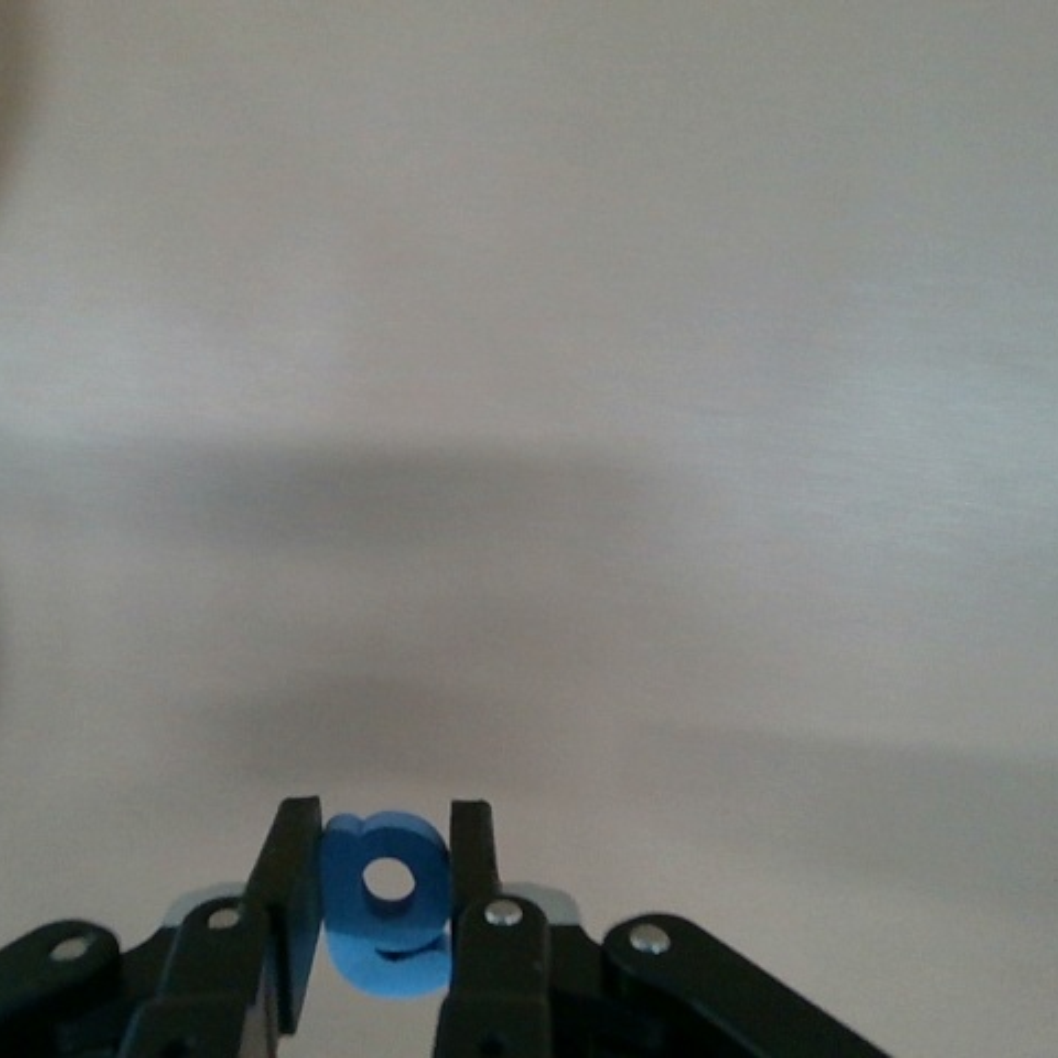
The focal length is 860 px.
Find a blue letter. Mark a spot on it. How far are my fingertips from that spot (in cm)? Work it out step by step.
Where the fingertips would meet: at (384, 843), depth ≈ 16.4 cm
Blue letter: at (386, 904), depth ≈ 13.9 cm
Ahead = object depth - fingertip depth = 13.9 - 16.4 = -2.5 cm
Right of the fingertips ≈ 0.2 cm
Down from the fingertips ≈ 0.1 cm
Distance = sqrt(ahead^2 + right^2 + down^2) = sqrt((-2.5)^2 + 0.2^2 + 0.1^2) = 2.5 cm
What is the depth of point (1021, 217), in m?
0.22
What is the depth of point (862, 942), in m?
0.24
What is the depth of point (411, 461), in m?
0.25
